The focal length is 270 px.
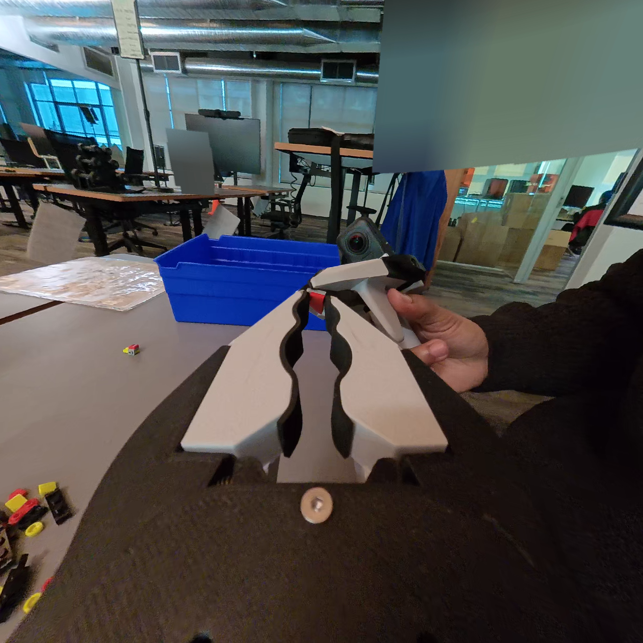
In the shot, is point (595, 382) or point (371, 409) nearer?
point (371, 409)

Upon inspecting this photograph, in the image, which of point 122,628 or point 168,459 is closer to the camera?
point 122,628

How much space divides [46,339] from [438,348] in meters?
0.480

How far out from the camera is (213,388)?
7.9 centimetres

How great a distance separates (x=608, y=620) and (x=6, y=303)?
72.4 centimetres

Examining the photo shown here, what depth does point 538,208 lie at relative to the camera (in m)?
3.493

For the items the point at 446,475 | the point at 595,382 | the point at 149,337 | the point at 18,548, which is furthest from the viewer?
the point at 149,337

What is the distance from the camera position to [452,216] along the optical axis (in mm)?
4882

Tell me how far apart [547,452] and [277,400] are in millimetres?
240

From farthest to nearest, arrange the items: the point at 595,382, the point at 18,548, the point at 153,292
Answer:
the point at 153,292, the point at 595,382, the point at 18,548

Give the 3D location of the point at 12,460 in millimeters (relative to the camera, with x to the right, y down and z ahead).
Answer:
(-248, 112, 216)

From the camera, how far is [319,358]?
38.0 centimetres

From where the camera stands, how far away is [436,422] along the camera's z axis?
0.070 metres

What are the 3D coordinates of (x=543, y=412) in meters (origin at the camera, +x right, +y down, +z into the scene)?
(0.207, 0.085, 0.252)

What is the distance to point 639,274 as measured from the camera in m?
0.243

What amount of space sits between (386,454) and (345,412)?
1.4 centimetres

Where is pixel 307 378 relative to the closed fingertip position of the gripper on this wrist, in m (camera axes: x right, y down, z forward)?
(-0.018, 0.086, 0.188)

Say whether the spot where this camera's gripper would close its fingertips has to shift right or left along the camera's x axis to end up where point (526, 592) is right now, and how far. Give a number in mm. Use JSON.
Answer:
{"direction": "right", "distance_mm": 31}

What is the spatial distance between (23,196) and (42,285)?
16.901ft

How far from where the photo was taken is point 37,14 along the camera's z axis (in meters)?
4.133

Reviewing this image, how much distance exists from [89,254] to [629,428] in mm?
3811

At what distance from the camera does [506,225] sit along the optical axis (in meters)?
3.819

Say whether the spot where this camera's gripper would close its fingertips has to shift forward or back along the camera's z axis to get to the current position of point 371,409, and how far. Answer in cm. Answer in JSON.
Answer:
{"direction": "back", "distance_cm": 8.0}

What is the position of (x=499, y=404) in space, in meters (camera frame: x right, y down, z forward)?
(0.911, 0.423, 1.383)

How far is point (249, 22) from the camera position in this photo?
3981mm

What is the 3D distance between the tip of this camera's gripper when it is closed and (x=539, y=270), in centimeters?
516.3
